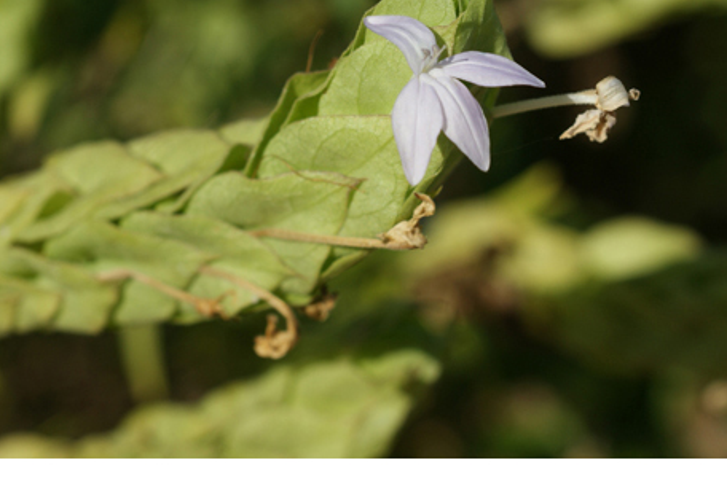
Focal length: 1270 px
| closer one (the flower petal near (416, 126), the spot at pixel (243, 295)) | flower petal near (416, 126) |
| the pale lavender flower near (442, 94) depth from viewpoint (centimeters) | 14 |
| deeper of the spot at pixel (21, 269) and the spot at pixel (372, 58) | spot at pixel (21, 269) |
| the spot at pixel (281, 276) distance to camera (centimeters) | 16 |
